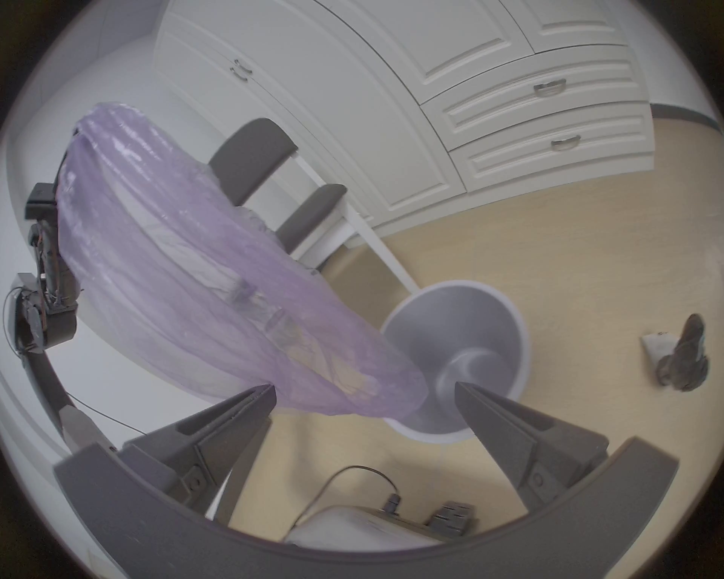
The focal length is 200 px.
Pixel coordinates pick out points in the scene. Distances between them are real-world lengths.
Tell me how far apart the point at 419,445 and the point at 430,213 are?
85.4 cm

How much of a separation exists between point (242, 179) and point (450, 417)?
0.90 metres

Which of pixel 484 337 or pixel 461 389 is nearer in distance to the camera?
pixel 461 389

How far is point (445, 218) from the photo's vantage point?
794mm

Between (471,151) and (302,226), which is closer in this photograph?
(302,226)

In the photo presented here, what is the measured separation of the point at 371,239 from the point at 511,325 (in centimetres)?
29.7

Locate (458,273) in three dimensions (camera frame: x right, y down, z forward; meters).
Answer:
(0.307, -0.052, 0.585)

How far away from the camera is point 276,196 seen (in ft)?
3.36

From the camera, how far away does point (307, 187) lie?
3.004 feet

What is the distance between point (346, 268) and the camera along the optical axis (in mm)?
1124

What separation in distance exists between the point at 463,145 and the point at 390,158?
272 mm

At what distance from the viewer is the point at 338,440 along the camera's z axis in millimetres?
498

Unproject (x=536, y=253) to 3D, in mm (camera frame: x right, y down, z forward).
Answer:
(484, -103, 427)

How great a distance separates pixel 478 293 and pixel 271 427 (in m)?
0.96

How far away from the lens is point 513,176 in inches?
20.53

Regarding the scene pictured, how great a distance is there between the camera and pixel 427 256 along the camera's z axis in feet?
2.42

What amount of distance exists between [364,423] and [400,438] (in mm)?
123

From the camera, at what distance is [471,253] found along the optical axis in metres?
0.59

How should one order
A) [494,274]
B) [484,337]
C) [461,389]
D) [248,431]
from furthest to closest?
[494,274]
[484,337]
[461,389]
[248,431]

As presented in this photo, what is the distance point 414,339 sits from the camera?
367 millimetres

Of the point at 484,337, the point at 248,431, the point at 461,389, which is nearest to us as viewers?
the point at 248,431

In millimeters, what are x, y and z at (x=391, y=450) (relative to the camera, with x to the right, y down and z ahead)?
(71, 392, 393)

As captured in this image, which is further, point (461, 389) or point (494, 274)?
point (494, 274)
